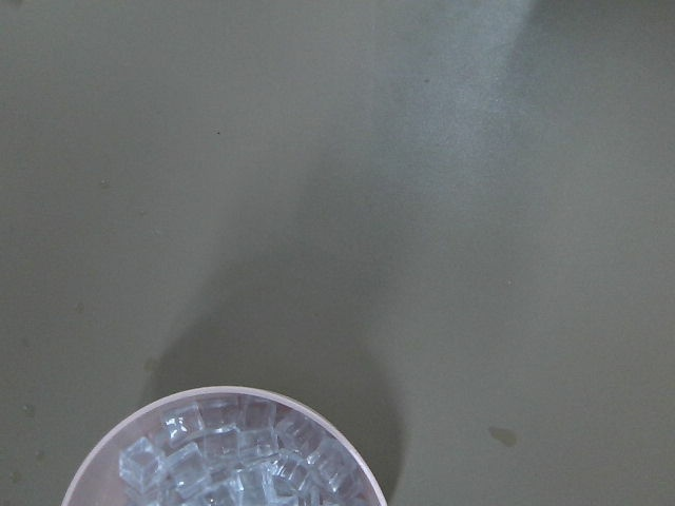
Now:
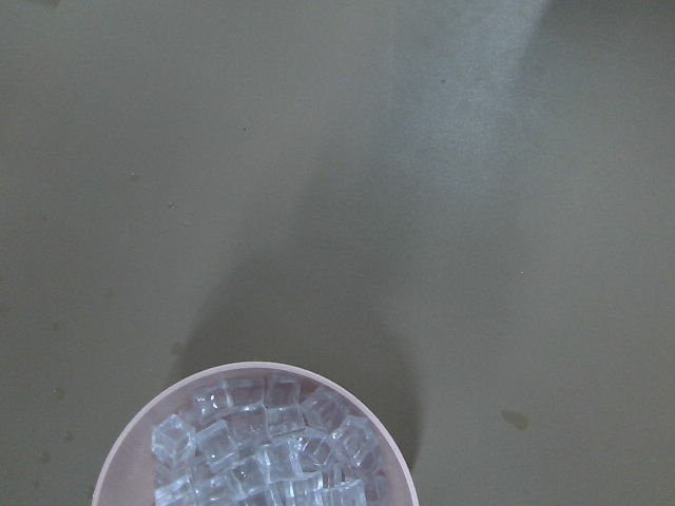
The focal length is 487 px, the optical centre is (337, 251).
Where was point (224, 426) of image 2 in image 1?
[195, 449]
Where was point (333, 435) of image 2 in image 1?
[309, 460]
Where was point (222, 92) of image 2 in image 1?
[195, 94]
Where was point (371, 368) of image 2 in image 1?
[353, 383]
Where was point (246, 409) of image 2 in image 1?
[219, 431]
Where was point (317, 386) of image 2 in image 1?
[292, 407]
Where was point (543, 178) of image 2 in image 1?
[532, 182]
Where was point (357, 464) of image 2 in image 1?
[333, 489]
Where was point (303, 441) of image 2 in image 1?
[279, 463]
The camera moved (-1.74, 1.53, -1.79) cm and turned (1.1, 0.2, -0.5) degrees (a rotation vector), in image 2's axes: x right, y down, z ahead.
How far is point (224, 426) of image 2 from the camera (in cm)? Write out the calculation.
Same point in image 1: (195, 449)
Lens distortion: small
Without the rotation = (195, 449) rotated by (-1.1, -0.2, 0.5) degrees = (190, 459)
Parallax in x = 190 − 224 = -34 px
Pixels from centre = 190 − 337 = -147 px
Depth = (focal length × move right − pixels from centre × move ahead) ÷ parallax = (487 × (-1.74) − (-147) × (-1.79)) ÷ (-34) = (-847.38 − 263.13) ÷ (-34) = -1110.51 ÷ (-34) = 32.7 cm
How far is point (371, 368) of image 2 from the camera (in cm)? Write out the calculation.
Same point in image 1: (353, 383)
Lens distortion: small
Without the rotation = (353, 383) rotated by (-1.1, -0.2, 0.5) degrees = (350, 393)
Parallax in y = 393 − 368 = 25 px
Pixels from centre = 393 − 251 = 142 px
Depth = (focal length × move down − pixels from centre × move ahead) ÷ parallax = (487 × 1.53 − 142 × (-1.79)) ÷ 25 = (745.11 − (-254.18)) ÷ 25 = 999.29 ÷ 25 = 40.0 cm
